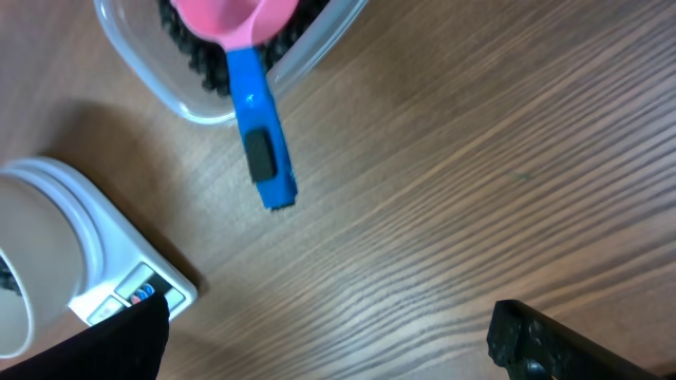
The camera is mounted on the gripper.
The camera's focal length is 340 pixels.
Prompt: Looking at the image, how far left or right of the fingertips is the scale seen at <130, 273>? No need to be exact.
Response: 8 inches to the left, more or less.

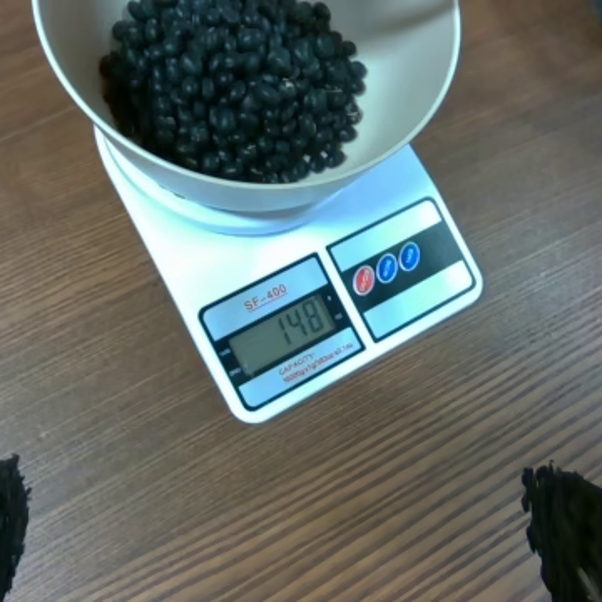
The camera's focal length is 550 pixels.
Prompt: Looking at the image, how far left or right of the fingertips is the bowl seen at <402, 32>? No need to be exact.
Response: 2 inches to the right, more or less.

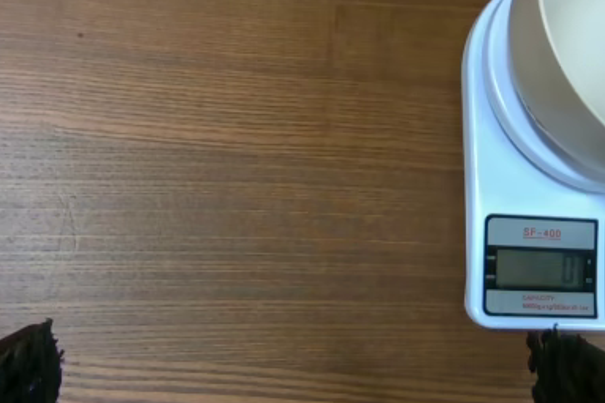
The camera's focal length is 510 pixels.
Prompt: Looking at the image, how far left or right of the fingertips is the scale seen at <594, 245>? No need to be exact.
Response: 6 inches to the right, more or less.

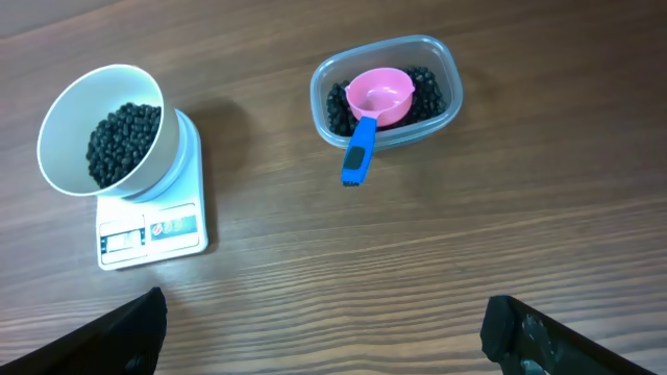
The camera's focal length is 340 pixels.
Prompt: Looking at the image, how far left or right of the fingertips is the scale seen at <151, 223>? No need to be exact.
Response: 9 inches to the left, more or less.

